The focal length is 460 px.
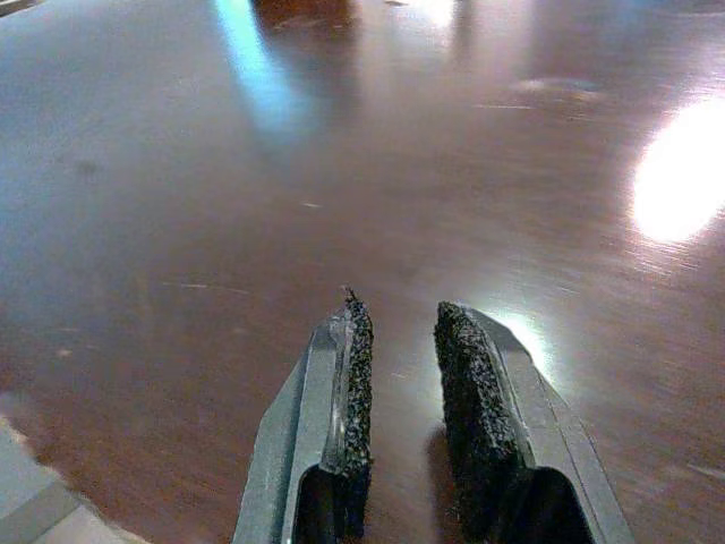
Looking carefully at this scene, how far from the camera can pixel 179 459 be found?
4.58 inches

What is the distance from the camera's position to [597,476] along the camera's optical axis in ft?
0.204

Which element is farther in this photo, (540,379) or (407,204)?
(407,204)

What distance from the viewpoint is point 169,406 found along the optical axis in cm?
12.8

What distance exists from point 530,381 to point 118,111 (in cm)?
31.1

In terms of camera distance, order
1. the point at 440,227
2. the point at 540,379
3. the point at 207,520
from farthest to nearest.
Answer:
the point at 440,227 → the point at 207,520 → the point at 540,379

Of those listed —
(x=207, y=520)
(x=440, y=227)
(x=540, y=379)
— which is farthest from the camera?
(x=440, y=227)

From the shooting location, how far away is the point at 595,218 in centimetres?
16.1

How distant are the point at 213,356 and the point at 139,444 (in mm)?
30

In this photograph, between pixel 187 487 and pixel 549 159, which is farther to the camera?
pixel 549 159

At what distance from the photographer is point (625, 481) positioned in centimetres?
10.0

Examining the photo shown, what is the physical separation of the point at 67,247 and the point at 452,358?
17.7cm

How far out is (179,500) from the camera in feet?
0.357

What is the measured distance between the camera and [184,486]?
0.111 metres

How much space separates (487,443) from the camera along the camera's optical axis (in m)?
0.075

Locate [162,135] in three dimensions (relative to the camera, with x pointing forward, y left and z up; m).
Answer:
(0.259, 0.110, 0.072)

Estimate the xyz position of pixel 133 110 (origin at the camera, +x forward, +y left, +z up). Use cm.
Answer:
(29.4, 14.3, 9.8)

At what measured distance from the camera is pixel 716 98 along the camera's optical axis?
20.6cm

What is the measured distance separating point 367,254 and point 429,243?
0.074ft

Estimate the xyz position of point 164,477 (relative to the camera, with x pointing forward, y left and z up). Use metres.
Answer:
(0.114, 0.048, -0.053)

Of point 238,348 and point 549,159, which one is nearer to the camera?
point 238,348

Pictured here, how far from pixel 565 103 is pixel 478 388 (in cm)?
19.1
